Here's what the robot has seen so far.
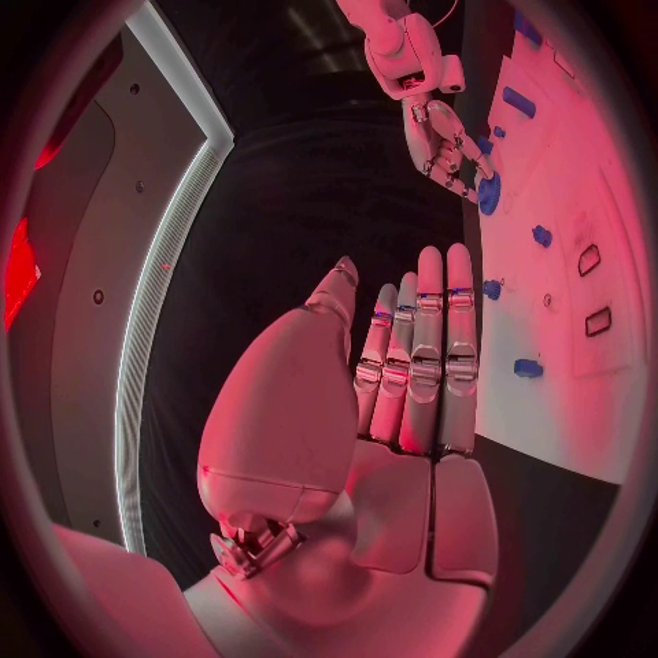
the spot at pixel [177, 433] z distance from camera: 27.4 inches
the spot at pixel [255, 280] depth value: 29.0 inches
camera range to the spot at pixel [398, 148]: 27.3 inches
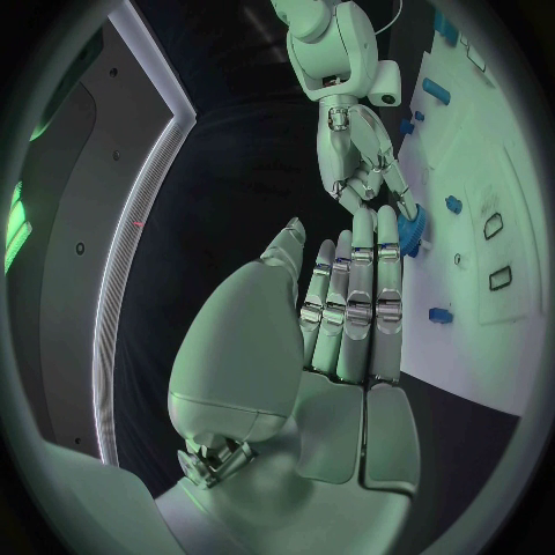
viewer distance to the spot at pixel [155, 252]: 33.4 inches
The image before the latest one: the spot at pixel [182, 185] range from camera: 36.7 inches
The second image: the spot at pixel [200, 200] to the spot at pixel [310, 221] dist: 25.6 inches
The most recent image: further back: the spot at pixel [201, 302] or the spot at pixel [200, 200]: The spot at pixel [200, 200]
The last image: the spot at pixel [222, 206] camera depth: 29.9 inches
